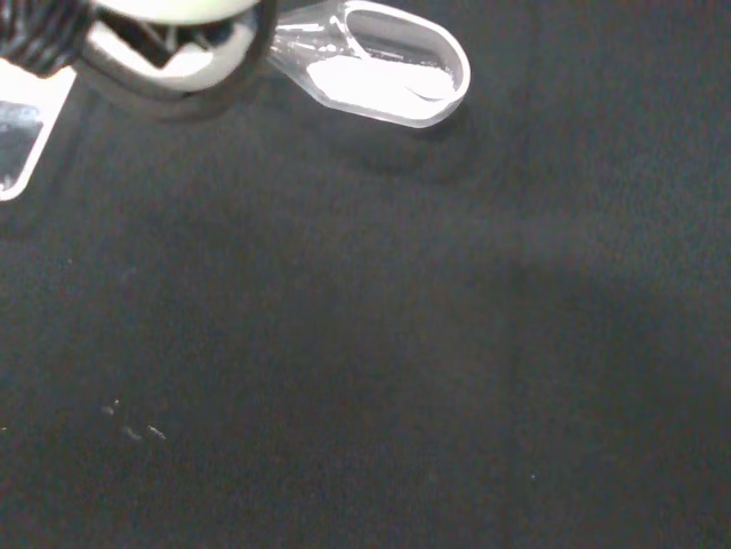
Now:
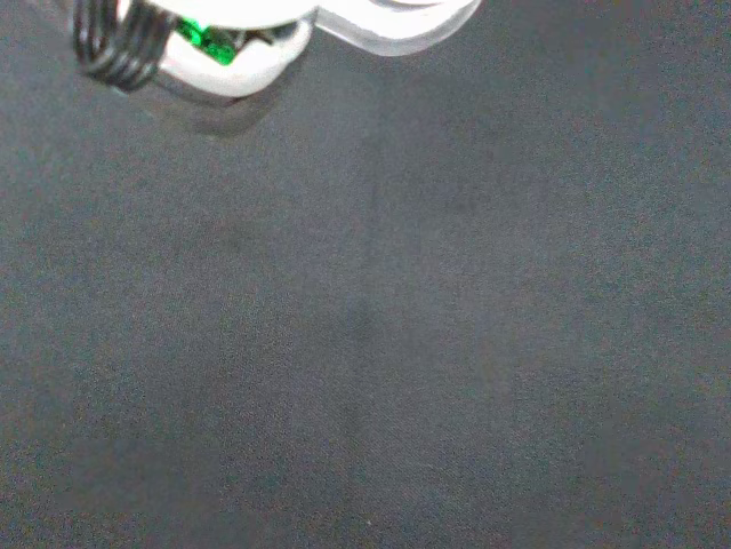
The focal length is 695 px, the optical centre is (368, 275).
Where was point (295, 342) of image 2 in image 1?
[450, 289]
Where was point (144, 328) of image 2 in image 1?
[304, 271]
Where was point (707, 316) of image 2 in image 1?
out of view
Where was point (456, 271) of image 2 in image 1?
[617, 221]
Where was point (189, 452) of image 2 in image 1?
[351, 392]
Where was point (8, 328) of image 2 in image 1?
[180, 268]
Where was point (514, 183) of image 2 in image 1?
[680, 128]
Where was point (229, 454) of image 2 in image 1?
[389, 396]
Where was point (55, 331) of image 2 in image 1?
[222, 271]
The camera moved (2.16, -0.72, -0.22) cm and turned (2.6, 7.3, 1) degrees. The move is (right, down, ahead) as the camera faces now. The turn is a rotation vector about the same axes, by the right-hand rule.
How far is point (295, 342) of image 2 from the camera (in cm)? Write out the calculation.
Same point in image 1: (450, 289)
Lens distortion: small
With the camera's turn undone = (450, 289) rotated by (-2.6, -7.3, -1) degrees = (362, 320)
Shift in x = 362 − 295 = 67 px
Pixels from centre = 362 − 368 = -6 px
Depth = (focal length × move right − pixels from centre × move ahead) ÷ shift = (695 × 2.16 − (-6) × (-0.22)) ÷ 67 = (1501.2 − 1.32) ÷ 67 = 1499.88 ÷ 67 = 22.4 cm
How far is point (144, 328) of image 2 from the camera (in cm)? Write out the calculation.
Same point in image 1: (304, 271)
Lens distortion: small
With the camera's turn undone = (304, 271) rotated by (-2.6, -7.3, -1) degrees = (213, 305)
Shift in x = 213 − 144 = 69 px
Pixels from centre = 213 − 368 = -155 px
Depth = (focal length × move right − pixels from centre × move ahead) ÷ shift = (695 × 2.16 − (-155) × (-0.22)) ÷ 69 = (1501.2 − 34.1) ÷ 69 = 1467.1 ÷ 69 = 21.3 cm
